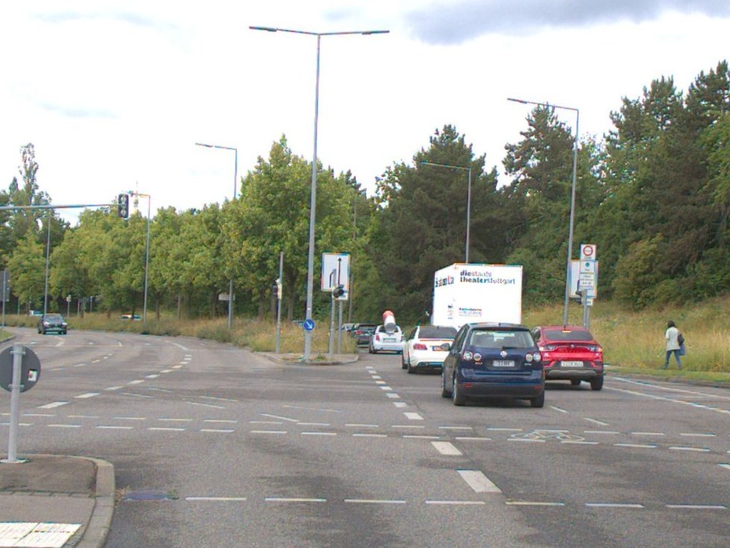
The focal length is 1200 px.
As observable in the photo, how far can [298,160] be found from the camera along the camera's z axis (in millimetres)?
64820

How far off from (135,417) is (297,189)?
145 ft

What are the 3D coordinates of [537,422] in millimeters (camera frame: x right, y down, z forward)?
(2739, 2241, 18896)

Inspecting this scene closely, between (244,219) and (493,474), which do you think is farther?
(244,219)

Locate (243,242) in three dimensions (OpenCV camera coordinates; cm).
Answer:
(-623, -150, 6163)

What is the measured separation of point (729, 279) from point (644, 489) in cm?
6058

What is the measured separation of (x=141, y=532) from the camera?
836 centimetres

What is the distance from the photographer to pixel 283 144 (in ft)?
210

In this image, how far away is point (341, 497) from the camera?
10196mm

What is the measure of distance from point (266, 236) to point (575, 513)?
2065 inches

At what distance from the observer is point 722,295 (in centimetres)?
6828

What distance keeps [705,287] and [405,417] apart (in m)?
52.6

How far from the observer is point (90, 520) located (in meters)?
8.73

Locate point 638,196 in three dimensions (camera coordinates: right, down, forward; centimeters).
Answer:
(1738, -465, 7623)

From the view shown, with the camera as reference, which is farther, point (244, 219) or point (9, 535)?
point (244, 219)

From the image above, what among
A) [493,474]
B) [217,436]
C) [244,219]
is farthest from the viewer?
[244,219]

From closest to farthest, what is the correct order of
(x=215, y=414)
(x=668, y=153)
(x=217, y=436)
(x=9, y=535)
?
(x=9, y=535) → (x=217, y=436) → (x=215, y=414) → (x=668, y=153)

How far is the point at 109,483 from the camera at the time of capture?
10.3m

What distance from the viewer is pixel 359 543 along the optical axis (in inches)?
318

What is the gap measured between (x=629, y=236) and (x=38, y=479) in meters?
70.4

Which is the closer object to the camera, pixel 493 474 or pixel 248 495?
pixel 248 495

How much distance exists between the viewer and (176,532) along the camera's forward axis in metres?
8.43

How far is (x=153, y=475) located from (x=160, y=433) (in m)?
4.31
